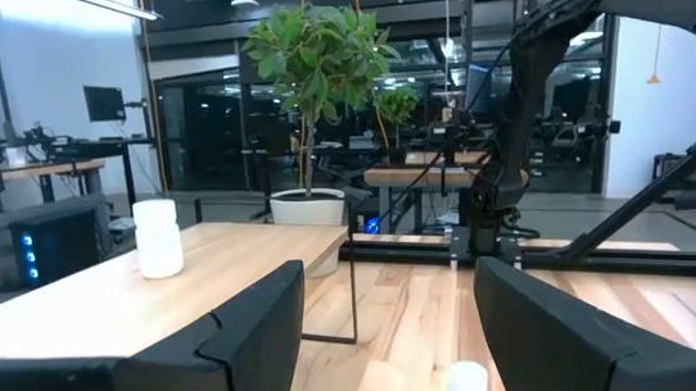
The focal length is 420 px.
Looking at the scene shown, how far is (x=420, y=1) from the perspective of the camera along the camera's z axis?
3.936m

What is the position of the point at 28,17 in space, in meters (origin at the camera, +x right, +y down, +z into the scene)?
(-2.950, -1.649, 3.865)

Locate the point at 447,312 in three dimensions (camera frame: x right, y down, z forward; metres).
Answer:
(0.138, 0.162, 0.570)

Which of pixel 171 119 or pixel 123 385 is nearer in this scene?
pixel 123 385

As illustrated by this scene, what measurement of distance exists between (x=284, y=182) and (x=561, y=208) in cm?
260.4

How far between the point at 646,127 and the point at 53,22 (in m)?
5.513

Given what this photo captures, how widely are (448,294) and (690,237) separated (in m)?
3.182

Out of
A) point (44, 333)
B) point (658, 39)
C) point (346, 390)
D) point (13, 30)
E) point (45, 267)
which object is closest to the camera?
point (44, 333)

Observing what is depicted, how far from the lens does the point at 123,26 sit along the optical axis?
175.91 inches

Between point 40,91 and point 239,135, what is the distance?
6.069ft

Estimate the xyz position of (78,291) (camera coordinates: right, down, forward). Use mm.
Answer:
(-206, 74, 315)

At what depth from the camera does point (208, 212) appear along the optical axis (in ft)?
12.344

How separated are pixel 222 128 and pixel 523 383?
15.473 feet

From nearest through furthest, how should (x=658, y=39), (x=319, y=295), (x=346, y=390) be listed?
(x=346, y=390) → (x=319, y=295) → (x=658, y=39)

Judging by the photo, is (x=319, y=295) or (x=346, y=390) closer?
(x=346, y=390)

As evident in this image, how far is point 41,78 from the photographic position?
392.8 cm

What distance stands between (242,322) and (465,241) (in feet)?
2.457

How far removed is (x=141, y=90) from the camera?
4574 millimetres

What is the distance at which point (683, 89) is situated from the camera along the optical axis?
11.188 ft

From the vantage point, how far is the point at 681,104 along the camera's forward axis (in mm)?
3429

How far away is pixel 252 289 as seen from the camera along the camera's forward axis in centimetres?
8.5

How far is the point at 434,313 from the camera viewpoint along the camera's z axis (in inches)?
22.33

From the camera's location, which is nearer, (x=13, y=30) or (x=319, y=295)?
(x=319, y=295)
